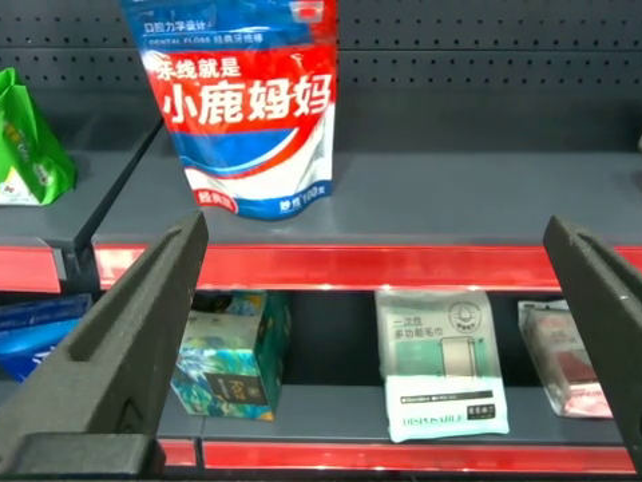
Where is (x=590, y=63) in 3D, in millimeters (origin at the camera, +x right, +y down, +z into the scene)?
(338, -222, 530)

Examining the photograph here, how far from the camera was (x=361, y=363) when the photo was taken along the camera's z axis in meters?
0.699

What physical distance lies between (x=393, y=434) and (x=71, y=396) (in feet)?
1.941

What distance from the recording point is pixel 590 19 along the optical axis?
1.657 ft

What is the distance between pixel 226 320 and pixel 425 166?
0.301 metres

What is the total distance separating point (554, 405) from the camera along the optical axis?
2.074 ft

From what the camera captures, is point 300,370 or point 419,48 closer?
point 419,48

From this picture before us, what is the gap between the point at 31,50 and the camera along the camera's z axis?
561 mm

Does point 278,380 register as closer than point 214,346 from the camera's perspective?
No

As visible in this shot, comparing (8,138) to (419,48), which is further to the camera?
(419,48)

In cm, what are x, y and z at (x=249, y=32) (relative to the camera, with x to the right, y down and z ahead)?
(-5.0, -14.7, 31.4)

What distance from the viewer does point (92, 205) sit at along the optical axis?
402 mm

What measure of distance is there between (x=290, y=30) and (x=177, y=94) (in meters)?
0.097

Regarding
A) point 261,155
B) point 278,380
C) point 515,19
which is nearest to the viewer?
point 261,155

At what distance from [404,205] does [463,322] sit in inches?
13.17

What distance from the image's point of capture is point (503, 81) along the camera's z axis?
54.6 centimetres

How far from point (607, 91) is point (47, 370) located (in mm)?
665

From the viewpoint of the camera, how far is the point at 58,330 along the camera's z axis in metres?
0.656

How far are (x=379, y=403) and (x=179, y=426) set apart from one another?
0.958 ft

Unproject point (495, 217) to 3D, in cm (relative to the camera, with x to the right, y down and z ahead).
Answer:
(15.0, -2.0, 36.9)

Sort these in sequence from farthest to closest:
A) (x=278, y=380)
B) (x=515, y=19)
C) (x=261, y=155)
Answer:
(x=278, y=380)
(x=515, y=19)
(x=261, y=155)

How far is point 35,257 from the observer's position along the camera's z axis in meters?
0.372

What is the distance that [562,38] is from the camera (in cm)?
51.5
